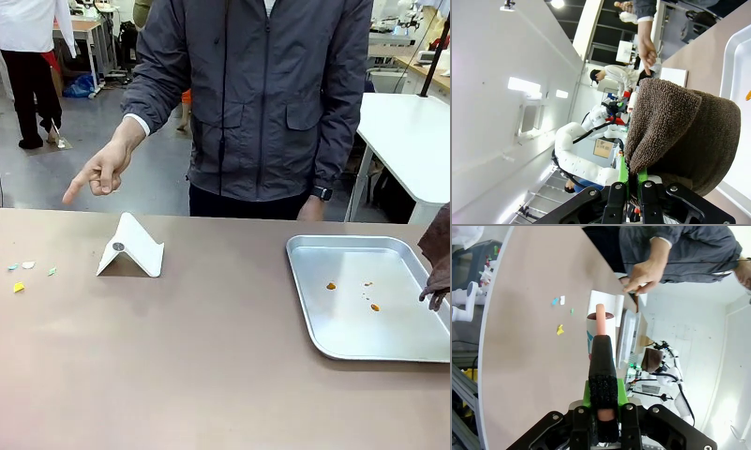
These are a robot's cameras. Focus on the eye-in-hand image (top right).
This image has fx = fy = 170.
1. the cloth at (681, 126) or point (546, 104) nearer to camera
cloth at (681, 126)
2. distance camera point (693, 87)
Measure in cm. Just the number.
53.7
3. How much distance lies between point (693, 87) and point (719, 170), point to point (cm)? Just the number.
48.8
4. Depth order question: does point (717, 152) come after point (487, 16) going away from the camera?
Nope
